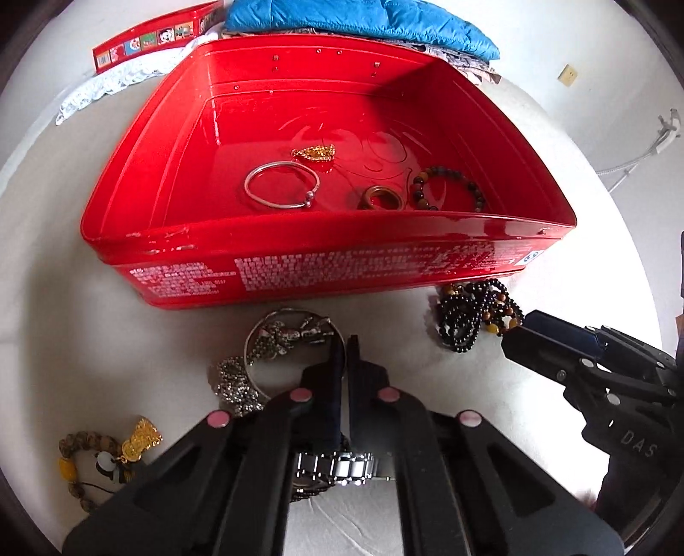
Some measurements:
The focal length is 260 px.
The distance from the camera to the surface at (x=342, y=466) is 3.7 inches.
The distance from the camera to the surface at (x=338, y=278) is 4.5 inches.
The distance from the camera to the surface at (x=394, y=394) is 3.1 inches.
